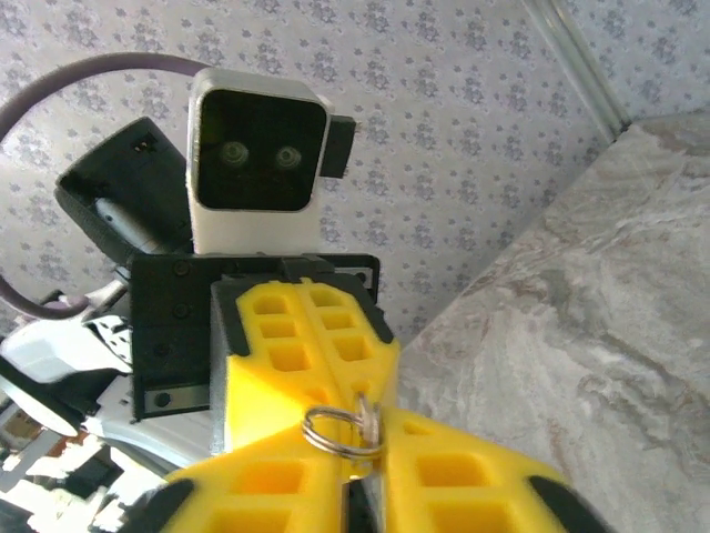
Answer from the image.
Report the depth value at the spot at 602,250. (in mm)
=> about 578 millimeters
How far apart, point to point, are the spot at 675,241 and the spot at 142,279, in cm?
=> about 57.5 centimeters
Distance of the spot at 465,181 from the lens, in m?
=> about 0.784 meters
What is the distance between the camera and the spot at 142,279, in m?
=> about 0.146 meters
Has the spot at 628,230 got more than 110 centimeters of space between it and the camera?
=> no
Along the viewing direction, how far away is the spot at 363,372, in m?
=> about 0.117 meters
